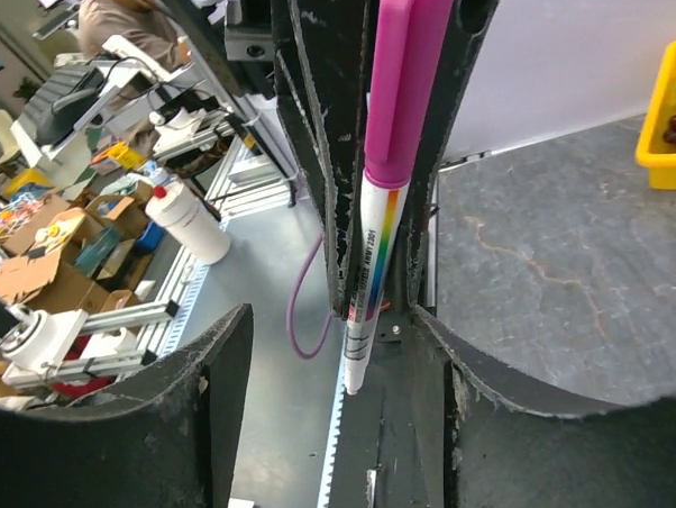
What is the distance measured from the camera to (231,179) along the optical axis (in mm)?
1084

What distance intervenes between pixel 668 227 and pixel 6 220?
12.992ft

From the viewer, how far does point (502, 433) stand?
6.4cm

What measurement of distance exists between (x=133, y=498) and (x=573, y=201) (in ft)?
2.11

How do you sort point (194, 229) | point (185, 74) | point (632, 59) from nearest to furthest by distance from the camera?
point (632, 59)
point (185, 74)
point (194, 229)

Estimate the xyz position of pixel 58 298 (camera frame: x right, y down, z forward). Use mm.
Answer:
(-1410, 224, 2179)

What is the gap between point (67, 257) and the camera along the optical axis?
2459 millimetres

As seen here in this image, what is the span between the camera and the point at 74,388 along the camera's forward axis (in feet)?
2.94

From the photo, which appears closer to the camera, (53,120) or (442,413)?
(442,413)

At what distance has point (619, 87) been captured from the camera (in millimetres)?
687

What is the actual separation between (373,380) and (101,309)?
2.28 m

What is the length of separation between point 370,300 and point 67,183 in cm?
445.8

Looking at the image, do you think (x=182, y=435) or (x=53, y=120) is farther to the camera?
(x=53, y=120)

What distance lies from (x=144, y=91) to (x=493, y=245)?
0.63 metres

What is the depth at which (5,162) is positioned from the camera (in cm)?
417.4

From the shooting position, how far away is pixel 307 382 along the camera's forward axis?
600mm

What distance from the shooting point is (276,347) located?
0.67 meters

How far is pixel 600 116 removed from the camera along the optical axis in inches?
26.52

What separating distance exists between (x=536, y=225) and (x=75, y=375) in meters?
0.86

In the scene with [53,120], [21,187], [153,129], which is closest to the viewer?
[53,120]

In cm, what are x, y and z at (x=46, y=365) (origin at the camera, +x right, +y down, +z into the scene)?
(-58.2, 22.3, 85.8)

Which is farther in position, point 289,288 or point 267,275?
point 267,275

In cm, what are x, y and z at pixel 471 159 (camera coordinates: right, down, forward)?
(23.3, -16.6, 77.2)
